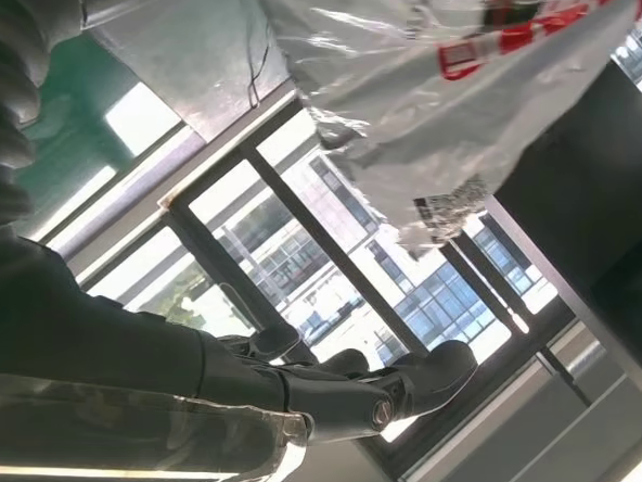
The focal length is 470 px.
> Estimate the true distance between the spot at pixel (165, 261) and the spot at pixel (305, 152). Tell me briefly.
The distance from the spot at pixel (165, 261) to the spot at pixel (305, 152) is 1.19 metres.
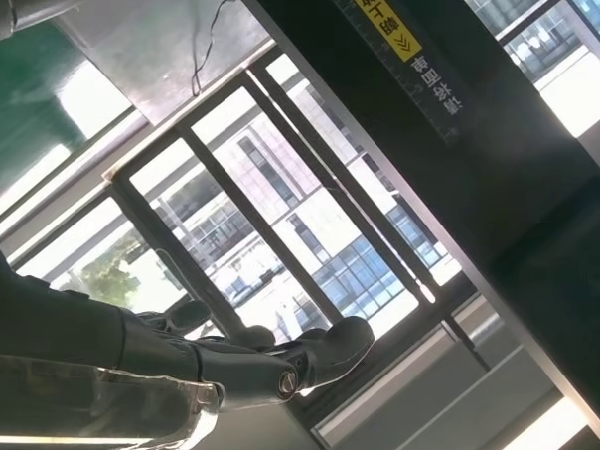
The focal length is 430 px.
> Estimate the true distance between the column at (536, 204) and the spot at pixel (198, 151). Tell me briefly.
The distance from the column at (536, 204) to the spot at pixel (198, 151) is 2.93 metres.
